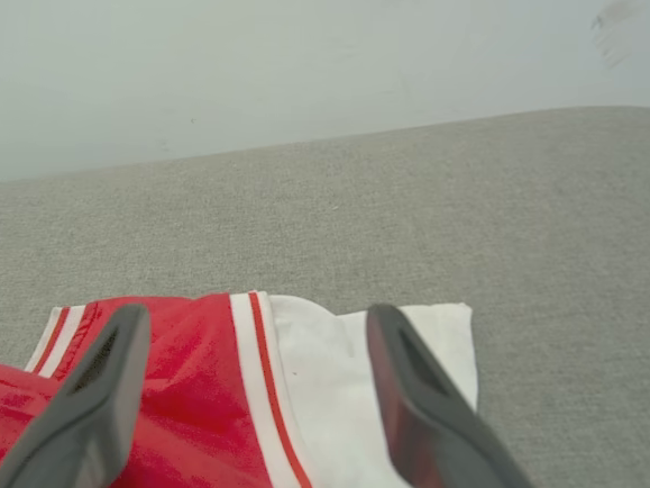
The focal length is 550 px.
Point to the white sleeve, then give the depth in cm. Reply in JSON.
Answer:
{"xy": [335, 407], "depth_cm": 20.8}

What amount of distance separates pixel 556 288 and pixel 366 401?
0.127 metres

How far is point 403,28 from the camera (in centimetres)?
56.9

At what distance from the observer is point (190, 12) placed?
0.536 metres

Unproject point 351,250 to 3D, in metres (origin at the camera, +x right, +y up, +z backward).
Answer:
(0.014, -0.004, -0.311)

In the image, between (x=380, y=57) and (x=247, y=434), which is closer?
(x=247, y=434)

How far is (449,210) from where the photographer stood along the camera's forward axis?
340 mm

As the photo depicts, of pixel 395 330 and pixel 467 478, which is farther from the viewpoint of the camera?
pixel 395 330

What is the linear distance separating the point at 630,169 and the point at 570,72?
276 mm

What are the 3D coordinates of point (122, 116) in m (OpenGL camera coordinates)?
(-0.218, 0.139, -0.581)

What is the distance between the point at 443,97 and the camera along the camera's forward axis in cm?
61.2

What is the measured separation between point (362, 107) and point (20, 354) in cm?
44.8

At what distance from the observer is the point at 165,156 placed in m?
0.613

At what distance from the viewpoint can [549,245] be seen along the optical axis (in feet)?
1.015

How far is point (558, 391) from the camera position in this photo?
233 millimetres

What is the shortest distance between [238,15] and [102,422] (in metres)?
0.533

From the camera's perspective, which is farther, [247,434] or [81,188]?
[81,188]

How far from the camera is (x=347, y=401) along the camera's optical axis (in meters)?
0.209
